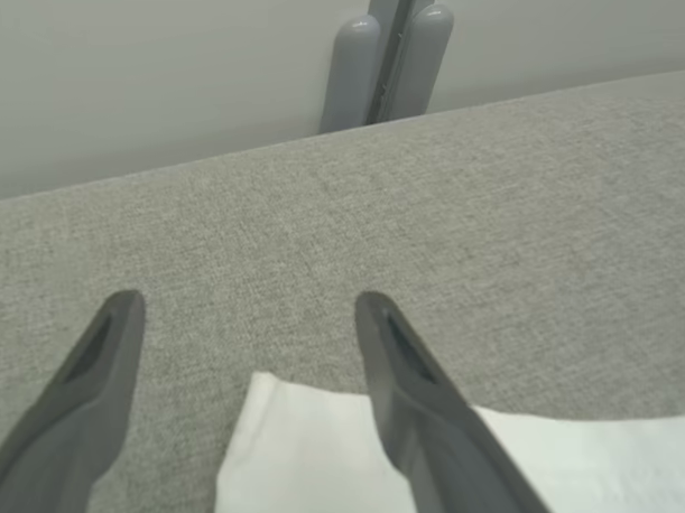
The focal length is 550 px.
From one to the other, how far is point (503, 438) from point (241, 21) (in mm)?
378

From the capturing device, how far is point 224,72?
440 mm

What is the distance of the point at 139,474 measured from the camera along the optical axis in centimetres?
11.0

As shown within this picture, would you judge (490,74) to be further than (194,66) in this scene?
Yes

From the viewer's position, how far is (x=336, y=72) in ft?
1.58

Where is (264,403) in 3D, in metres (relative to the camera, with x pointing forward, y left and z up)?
(0.125, 0.018, -0.034)

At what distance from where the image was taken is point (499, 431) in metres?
0.13

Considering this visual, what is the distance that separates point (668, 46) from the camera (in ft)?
2.04

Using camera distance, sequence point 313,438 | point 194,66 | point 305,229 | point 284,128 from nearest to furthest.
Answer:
point 313,438
point 305,229
point 194,66
point 284,128

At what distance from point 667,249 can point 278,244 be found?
11.6 centimetres

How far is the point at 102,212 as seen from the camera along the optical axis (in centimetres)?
16.7

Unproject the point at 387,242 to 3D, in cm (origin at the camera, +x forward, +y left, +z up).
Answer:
(16.5, -1.3, 0.4)

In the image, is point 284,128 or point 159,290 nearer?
point 159,290

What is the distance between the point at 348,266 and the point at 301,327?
26mm

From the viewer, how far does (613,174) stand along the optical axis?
20.0 centimetres

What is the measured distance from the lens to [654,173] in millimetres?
202

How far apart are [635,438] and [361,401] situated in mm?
61

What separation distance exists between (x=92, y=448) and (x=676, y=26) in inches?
27.43

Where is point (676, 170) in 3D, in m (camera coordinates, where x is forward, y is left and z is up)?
(0.204, -0.115, 0.030)

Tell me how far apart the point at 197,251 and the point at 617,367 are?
11.4 cm

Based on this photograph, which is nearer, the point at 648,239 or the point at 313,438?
the point at 313,438

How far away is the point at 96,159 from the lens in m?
0.46

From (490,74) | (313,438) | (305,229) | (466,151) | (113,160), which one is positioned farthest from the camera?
(490,74)
